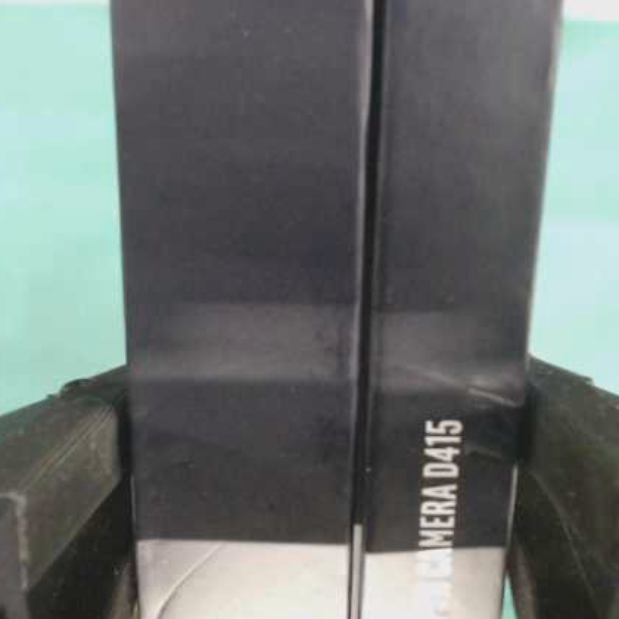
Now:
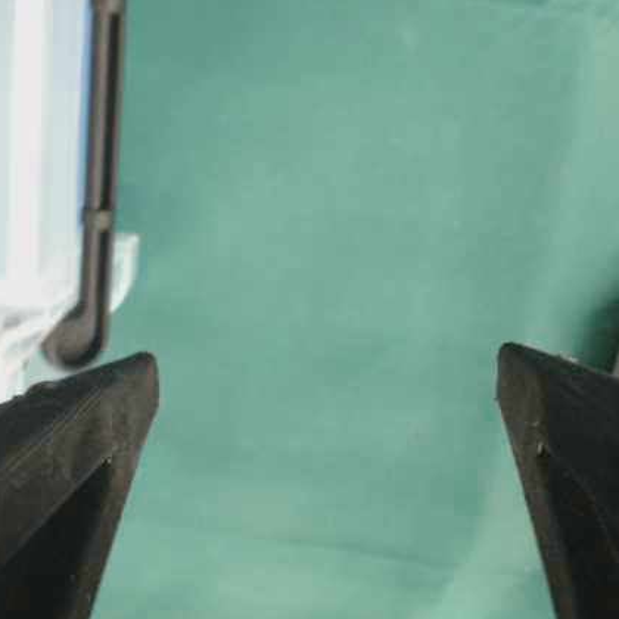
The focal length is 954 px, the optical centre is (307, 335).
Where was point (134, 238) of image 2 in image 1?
out of view
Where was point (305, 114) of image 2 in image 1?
out of view
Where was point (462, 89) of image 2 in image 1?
out of view
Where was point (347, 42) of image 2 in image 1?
out of view
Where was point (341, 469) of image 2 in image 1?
out of view
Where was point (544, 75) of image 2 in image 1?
out of view
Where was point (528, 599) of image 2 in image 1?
out of view
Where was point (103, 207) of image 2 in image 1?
out of view
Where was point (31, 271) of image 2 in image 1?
out of view
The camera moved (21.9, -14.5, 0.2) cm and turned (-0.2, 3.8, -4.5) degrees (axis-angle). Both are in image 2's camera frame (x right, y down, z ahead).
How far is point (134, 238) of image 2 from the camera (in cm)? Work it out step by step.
In image 1: out of view, so can't triangulate
Estimated depth ≈ 38.8 cm
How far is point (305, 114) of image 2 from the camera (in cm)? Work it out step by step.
In image 1: out of view, so can't triangulate
Estimated depth ≈ 37.4 cm
